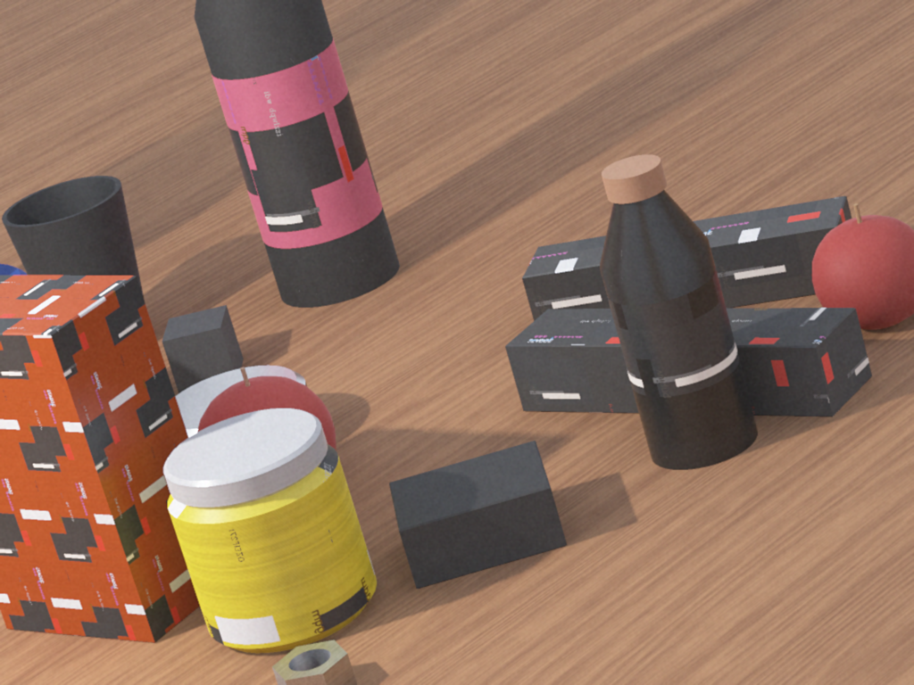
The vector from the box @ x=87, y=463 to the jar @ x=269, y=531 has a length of 0.10 m.
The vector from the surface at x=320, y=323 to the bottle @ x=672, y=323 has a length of 0.41 m.
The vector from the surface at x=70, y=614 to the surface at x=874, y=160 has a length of 0.60 m.
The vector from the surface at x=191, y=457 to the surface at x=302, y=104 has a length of 0.42 m.
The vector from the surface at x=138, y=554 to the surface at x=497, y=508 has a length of 0.18 m.
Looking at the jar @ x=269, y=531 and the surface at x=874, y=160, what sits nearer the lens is the jar @ x=269, y=531.
